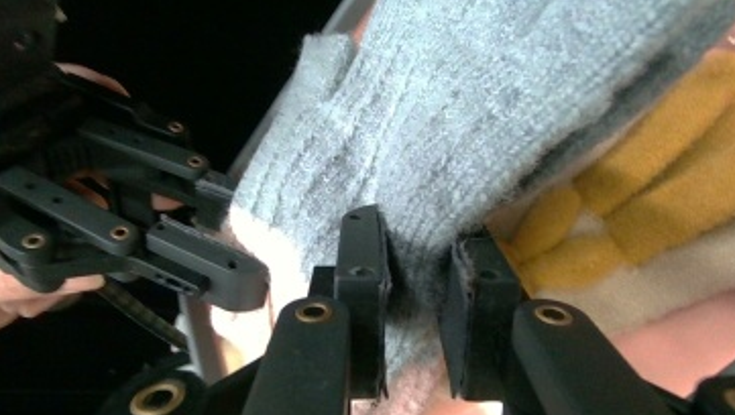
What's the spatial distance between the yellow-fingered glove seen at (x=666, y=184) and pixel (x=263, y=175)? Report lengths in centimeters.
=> roughly 14 cm
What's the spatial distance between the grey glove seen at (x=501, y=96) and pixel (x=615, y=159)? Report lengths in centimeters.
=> roughly 9 cm
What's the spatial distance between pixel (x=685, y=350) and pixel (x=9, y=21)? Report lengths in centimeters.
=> roughly 25 cm
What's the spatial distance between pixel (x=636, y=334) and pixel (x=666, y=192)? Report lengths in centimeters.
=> roughly 5 cm
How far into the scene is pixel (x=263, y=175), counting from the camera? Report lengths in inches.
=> roughly 6 in
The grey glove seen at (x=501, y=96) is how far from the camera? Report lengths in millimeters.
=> roughly 89 mm
